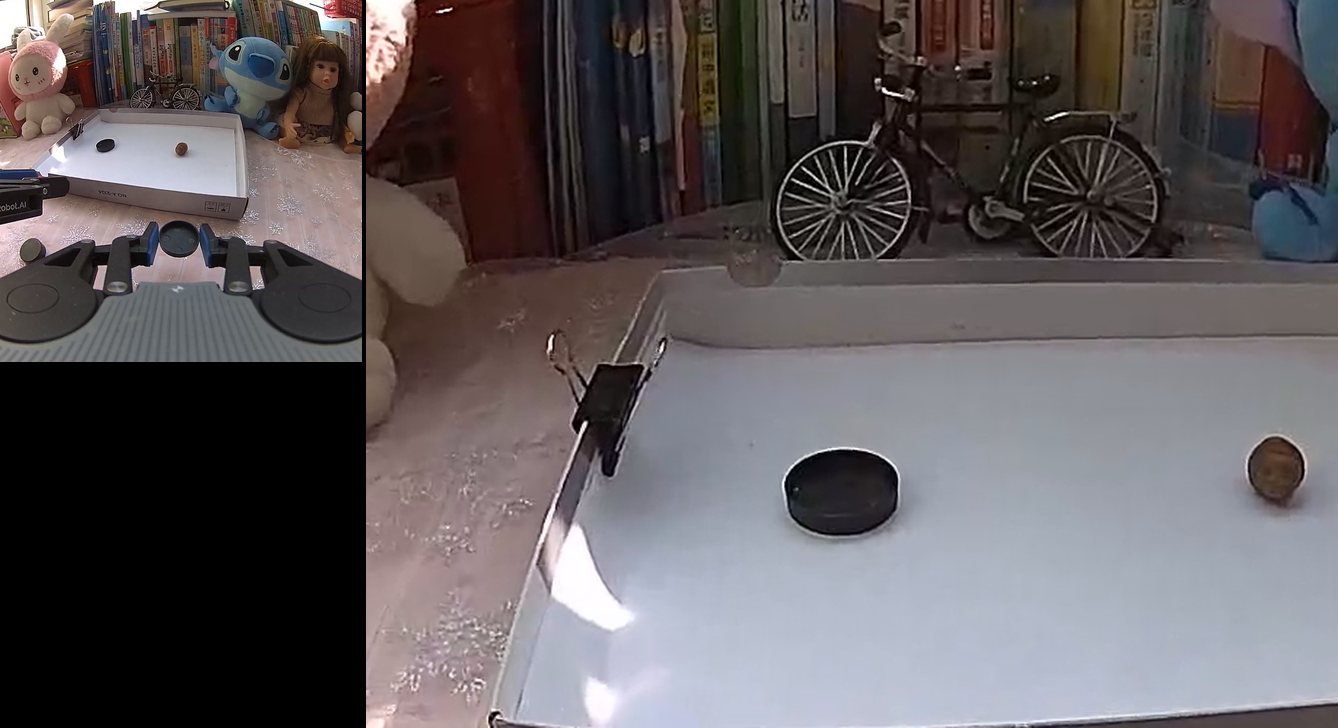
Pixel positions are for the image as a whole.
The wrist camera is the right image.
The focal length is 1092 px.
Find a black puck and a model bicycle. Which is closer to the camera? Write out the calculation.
Black puck: at (844, 493), depth ≈ 31.8 cm
Model bicycle: at (968, 185), depth ≈ 48.0 cm
Compare the depths: 31.8 < 48.0
Closer: black puck
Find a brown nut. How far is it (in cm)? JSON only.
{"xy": [1277, 465], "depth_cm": 32.4}
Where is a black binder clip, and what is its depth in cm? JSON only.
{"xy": [611, 399], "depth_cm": 31.0}
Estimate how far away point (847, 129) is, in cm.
49.2
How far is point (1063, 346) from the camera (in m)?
0.406
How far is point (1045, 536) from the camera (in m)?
0.317
